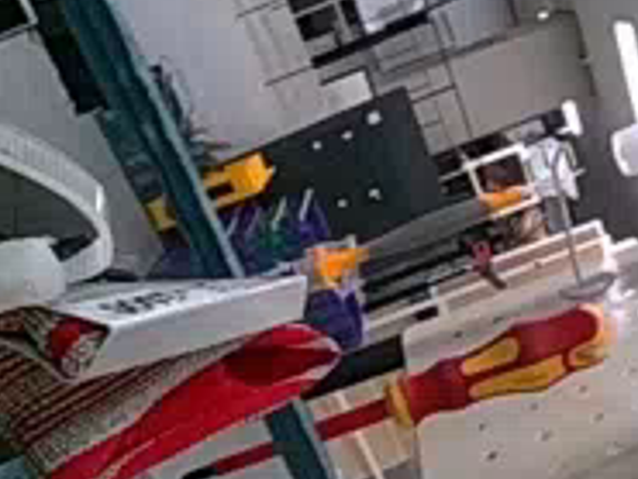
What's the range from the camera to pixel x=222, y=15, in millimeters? 3683mm.
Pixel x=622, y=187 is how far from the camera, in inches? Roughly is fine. 183in.
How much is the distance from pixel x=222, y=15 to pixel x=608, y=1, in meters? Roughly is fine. 2.34m.
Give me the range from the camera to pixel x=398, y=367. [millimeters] 525mm.
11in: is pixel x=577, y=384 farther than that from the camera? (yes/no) Yes.
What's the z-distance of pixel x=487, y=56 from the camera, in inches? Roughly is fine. 214in.
